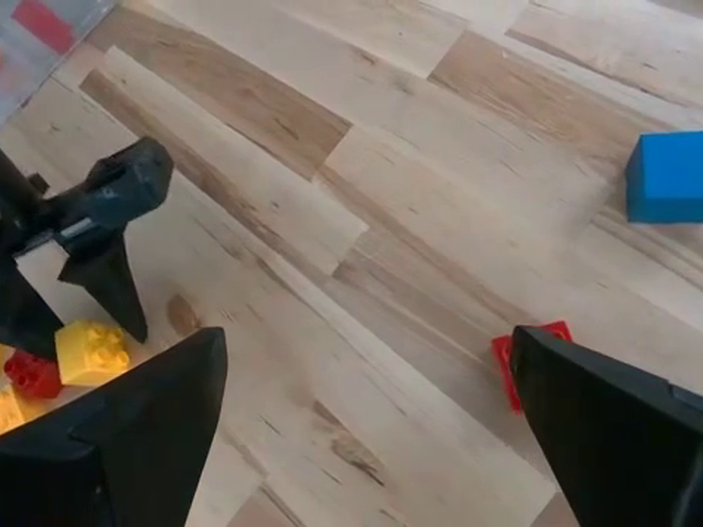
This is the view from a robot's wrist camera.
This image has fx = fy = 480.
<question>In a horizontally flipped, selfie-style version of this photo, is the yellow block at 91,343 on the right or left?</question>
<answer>Right.</answer>
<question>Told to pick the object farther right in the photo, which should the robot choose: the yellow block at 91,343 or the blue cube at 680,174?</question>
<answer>The blue cube.</answer>
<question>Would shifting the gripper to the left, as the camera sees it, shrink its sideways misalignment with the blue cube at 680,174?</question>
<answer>No.</answer>
